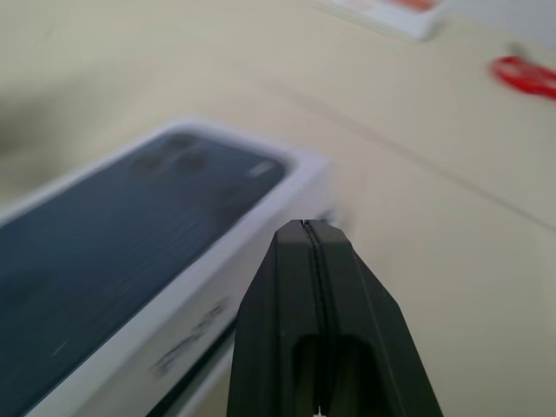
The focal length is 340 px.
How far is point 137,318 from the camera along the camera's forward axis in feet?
0.307

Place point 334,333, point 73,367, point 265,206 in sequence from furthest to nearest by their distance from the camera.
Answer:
point 265,206
point 73,367
point 334,333

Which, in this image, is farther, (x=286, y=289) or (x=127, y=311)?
(x=127, y=311)

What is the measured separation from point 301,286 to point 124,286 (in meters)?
0.061

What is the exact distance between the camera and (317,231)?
0.271 ft

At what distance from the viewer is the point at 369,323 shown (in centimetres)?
6.0

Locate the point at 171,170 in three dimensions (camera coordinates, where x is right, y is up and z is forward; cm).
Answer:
(-4.2, 1.6, 14.3)

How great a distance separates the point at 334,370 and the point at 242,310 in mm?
20

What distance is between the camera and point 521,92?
35.6 centimetres

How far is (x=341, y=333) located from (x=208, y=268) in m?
0.057

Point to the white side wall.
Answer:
[188, 327]

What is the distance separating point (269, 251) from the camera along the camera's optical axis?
76 mm

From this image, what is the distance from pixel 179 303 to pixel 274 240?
1.48 inches

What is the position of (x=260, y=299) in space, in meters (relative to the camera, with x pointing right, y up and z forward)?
(-0.002, -0.017, 0.065)

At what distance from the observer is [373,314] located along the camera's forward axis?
2.44 inches

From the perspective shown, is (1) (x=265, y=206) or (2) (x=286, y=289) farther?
(1) (x=265, y=206)

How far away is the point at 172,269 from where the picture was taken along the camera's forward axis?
105 millimetres

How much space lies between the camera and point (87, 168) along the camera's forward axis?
14.3 cm
